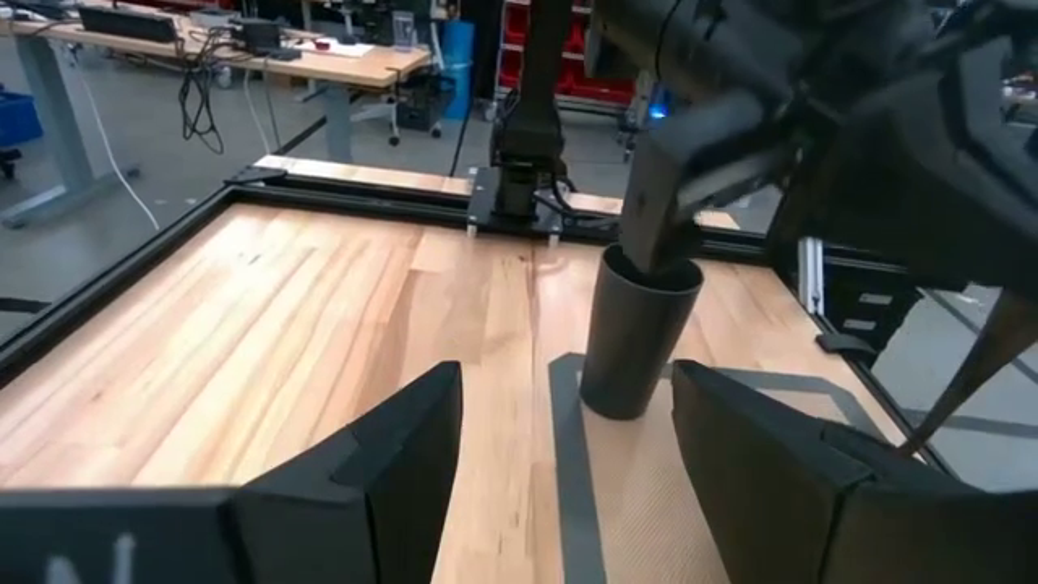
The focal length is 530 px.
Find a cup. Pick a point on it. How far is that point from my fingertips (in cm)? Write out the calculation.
Where the fingertips would meet: at (572, 388), depth ≈ 11.0 cm
Cup: at (643, 302), depth ≈ 36.7 cm
Ahead = object depth - fingertip depth = 36.7 - 11.0 = 25.7 cm
Right of the fingertips ≈ 7.3 cm
Down from the fingertips ≈ -1.5 cm
Distance = √(ahead² + right² + down²) = √(25.7² + 7.3² + (-1.5)²) = 26.8 cm
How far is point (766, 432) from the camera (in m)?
0.073
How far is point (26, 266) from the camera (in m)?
1.885
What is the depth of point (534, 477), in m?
0.374
